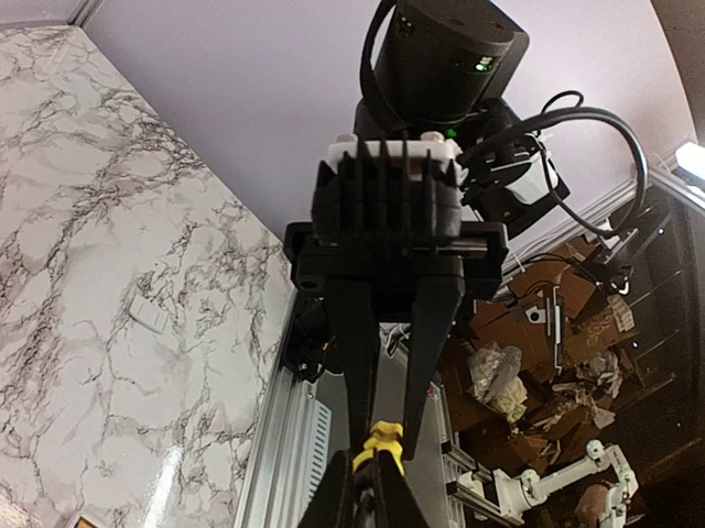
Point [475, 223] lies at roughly 15.9 centimeters from the camera.
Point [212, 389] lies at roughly 40.2 centimeters from the camera.
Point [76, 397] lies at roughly 25.8 centimeters from the camera.
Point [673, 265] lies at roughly 252.9 centimeters from the camera.
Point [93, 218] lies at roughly 37.2 centimeters from the camera.
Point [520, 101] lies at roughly 59.7 centimeters from the camera.
